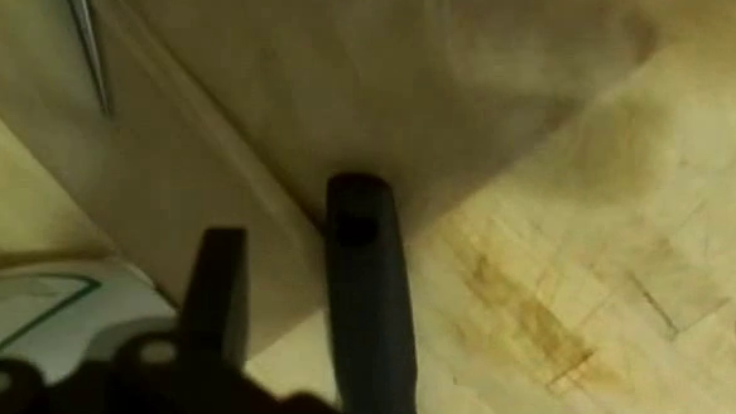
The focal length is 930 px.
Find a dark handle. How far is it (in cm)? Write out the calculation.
Location: (365, 261)
Endpoints: (328, 319), (410, 312)
Size in pixels = √((410 − 328)² + (319 − 312)²) = 82 px
True size ≈ 2.8 cm
Depth = focal length × true size / size in pixels = 930 × 2.8 / 82 = 31.8 cm
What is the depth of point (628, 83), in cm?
26.1
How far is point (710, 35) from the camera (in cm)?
24.7
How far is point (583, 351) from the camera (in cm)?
30.6
